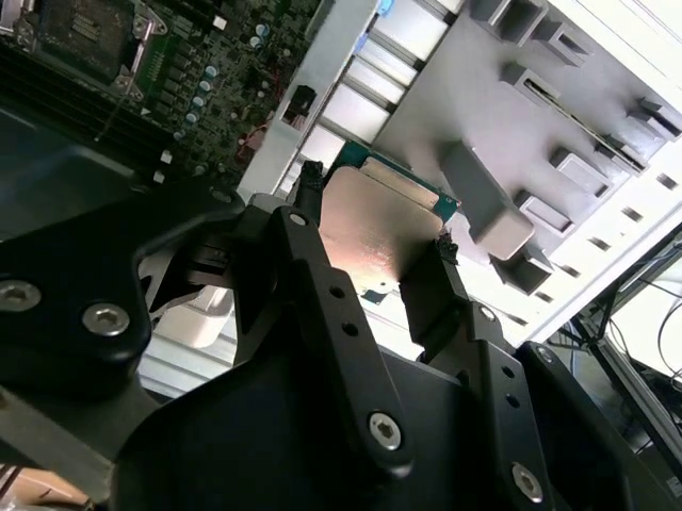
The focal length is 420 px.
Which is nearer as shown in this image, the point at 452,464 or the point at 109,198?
the point at 452,464

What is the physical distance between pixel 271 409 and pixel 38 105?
0.38m

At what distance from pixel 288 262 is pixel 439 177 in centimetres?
31.8

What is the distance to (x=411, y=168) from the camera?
38.1 cm

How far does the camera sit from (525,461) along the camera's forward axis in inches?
2.78

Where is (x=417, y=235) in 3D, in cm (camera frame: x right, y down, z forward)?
(2.7, -0.6, 14.5)

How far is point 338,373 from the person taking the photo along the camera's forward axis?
0.221ft

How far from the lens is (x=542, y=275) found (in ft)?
1.31

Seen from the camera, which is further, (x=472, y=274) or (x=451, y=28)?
(x=472, y=274)

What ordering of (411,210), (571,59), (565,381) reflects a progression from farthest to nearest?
1. (571,59)
2. (411,210)
3. (565,381)

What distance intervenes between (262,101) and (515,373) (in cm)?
29.8

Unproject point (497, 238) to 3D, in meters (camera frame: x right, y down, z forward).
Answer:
(0.096, -0.009, 0.257)

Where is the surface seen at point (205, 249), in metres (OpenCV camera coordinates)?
(-0.032, -0.001, 0.101)

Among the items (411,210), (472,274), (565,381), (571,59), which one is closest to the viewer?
(565,381)

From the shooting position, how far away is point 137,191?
13.69 inches

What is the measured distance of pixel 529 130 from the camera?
0.36 metres

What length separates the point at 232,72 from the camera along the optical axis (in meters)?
0.32

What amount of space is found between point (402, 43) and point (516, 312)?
12.30 inches

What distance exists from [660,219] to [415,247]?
1.298ft

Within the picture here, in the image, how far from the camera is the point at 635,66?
0.34m

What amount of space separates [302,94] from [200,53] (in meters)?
0.17

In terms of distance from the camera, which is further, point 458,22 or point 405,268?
point 458,22

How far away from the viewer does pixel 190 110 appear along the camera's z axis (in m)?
0.34
